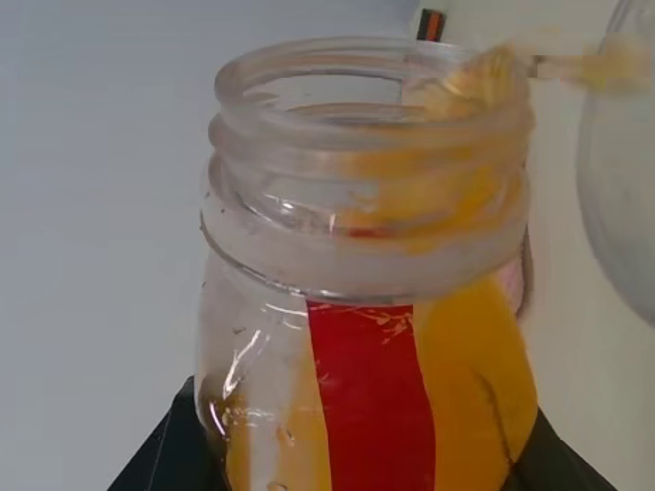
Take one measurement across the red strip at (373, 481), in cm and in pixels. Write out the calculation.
Actual size ≈ 1.1 cm
Opposite edges: (332, 485), (433, 477)
Apparent size = √((433 - 332)² + (485 - 477)²) = 101 px
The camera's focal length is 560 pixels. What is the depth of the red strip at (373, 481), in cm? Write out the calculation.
Depth = focal length × actual size / apparent size = 560 × 1.1 / 101 = 6.1 cm
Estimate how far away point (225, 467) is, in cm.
6.8
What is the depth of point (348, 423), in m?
0.06
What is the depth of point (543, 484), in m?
0.06
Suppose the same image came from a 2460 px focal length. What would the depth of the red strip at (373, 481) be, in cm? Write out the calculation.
Depth = focal length × actual size / apparent size = 2460 × 1.1 / 101 = 26.8 cm
